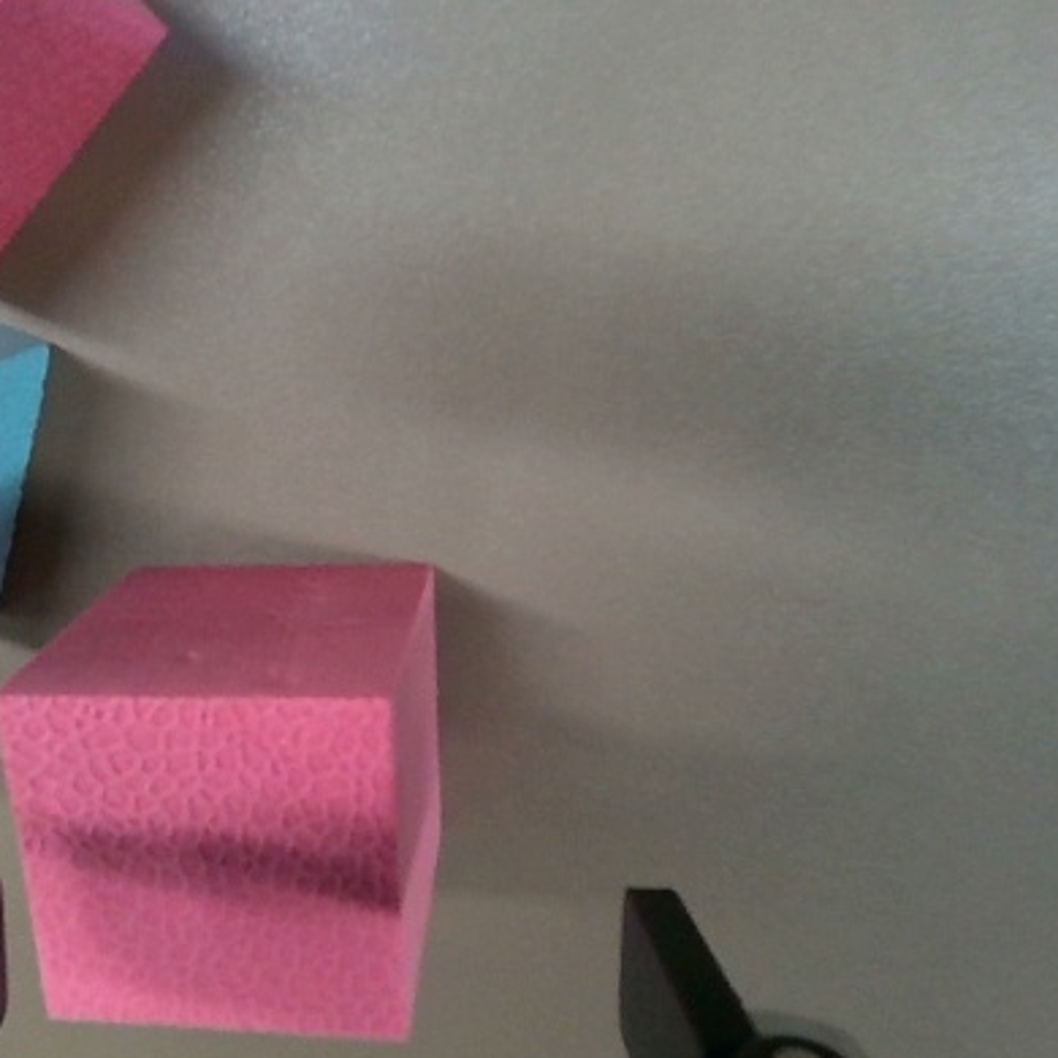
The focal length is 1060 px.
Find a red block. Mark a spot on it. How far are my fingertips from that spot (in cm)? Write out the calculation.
Where the fingertips would meet: at (314, 940), depth ≈ 16.4 cm
Red block: at (218, 747), depth ≈ 15.2 cm
Forward = object depth - fingertip depth = 15.2 - 16.4 = -1.2 cm
Right of the fingertips ≈ -1.3 cm
Down from the fingertips ≈ -3.3 cm
Straight-line distance = sqrt(forward^2 + right^2 + down^2) = sqrt((-1.2)^2 + (-1.3)^2 + (-3.3)^2) = 3.7 cm
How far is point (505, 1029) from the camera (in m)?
0.236
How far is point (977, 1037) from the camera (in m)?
0.223
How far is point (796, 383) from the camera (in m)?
0.184
